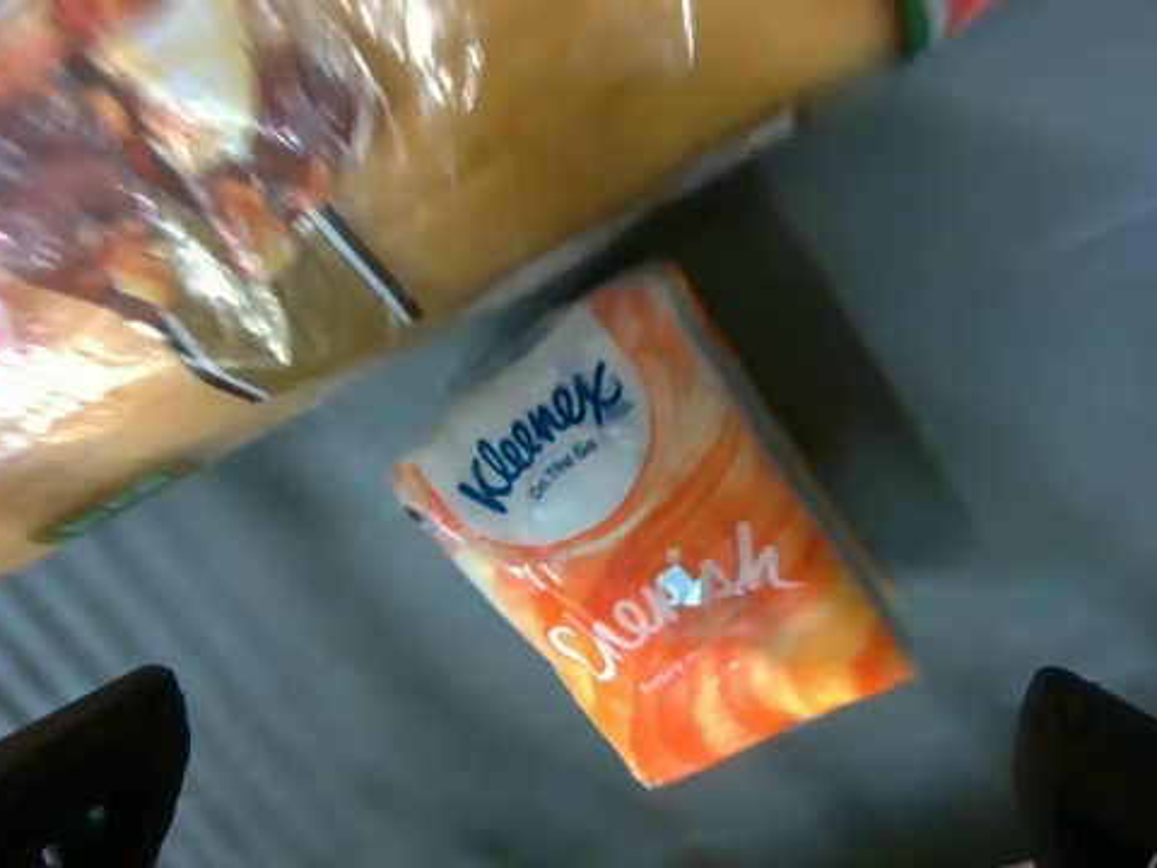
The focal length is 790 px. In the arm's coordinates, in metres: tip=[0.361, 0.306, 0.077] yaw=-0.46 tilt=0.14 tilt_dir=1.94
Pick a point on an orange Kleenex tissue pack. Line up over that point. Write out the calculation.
Orange Kleenex tissue pack: pixel (647, 567)
Spot straight below the gripper: (603, 589)
Gap right in the picture ≈ 0.007 m
Gap up in the picture ≈ 0.004 m
Picture right, in the arm's axes = (cos(yaw), sin(yaw)) = (cos(-0.46), sin(-0.46)) = (0.896, -0.444)
Picture up, in the arm's axes = (-sin(yaw), cos(yaw)) = (0.444, 0.896)
Move = gap right × picture right + gap up × picture up = 0.007 × (0.896, -0.444) + 0.004 × (0.444, 0.896) = (0.008, 0.000) m
Goal = tip + move = (0.361, 0.306) + (0.008, 0.000) = (0.369, 0.306) m
Length of the move = √(0.008² + 0.000²) = 0.008 m
Lined up before moving (within 0.02 m)? 0.008 < 0.02, so yes
